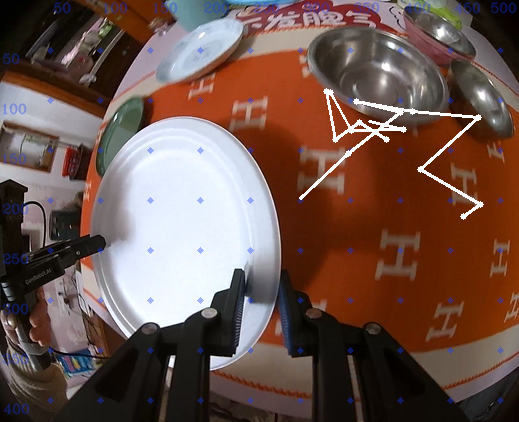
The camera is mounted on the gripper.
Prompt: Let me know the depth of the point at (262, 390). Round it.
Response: Maybe 18 cm.

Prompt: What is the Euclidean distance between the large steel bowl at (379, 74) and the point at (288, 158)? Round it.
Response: Close to 17 cm.

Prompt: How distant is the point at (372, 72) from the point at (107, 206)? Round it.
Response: About 35 cm, straight-line.

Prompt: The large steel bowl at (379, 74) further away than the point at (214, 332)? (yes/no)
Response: Yes

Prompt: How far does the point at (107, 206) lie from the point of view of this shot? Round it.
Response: Looks like 17 cm.

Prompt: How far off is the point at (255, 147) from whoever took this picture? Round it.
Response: 20 cm from the camera.

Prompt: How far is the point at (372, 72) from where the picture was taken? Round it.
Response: About 16 cm.

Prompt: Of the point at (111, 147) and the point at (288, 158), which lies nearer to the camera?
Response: Should be the point at (288, 158).

